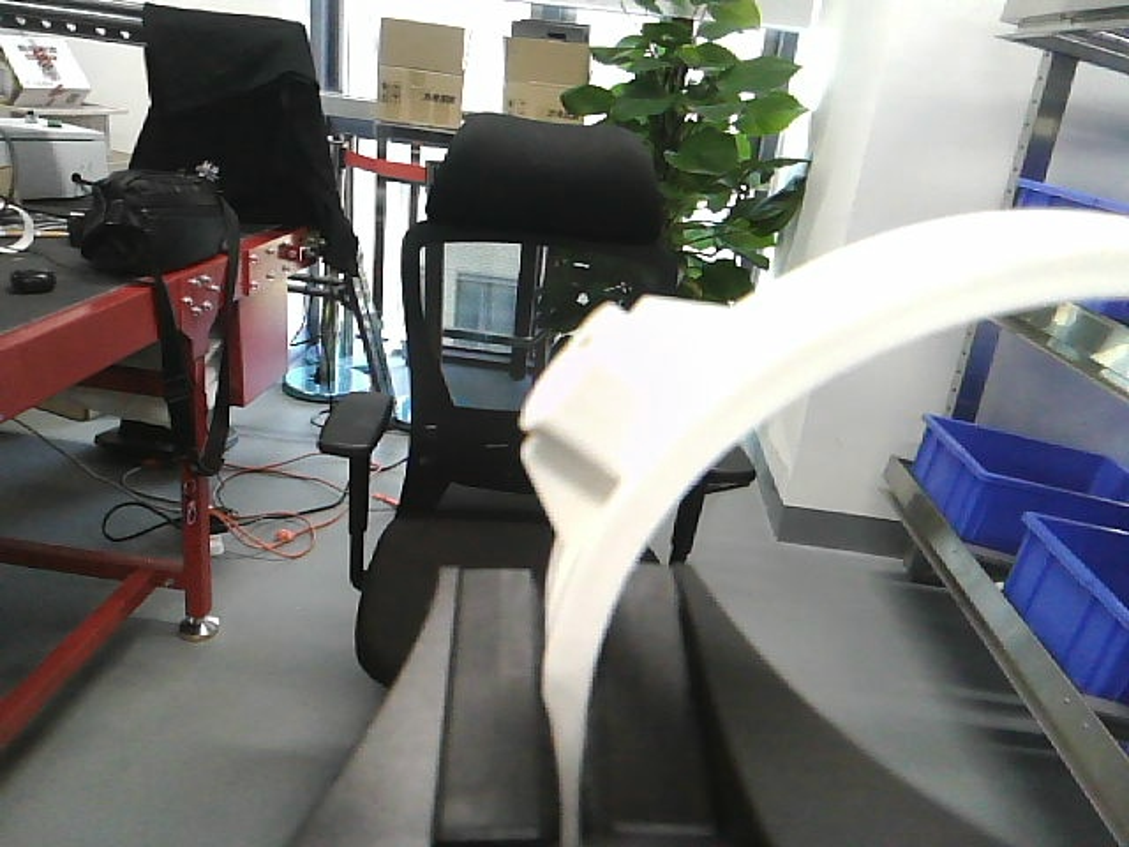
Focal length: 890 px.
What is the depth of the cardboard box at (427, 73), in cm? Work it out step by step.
Actual span ≈ 24.0 cm
Edges: (377, 71), (460, 75)
Span in the image = √((460 - 377)² + (75 - 71)²) = 83 px
Depth = focal length × actual span / span in the image = 890 × 24.0 / 83 = 257.3 cm
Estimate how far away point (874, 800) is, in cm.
6.7
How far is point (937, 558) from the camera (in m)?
1.840
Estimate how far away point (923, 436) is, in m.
2.237
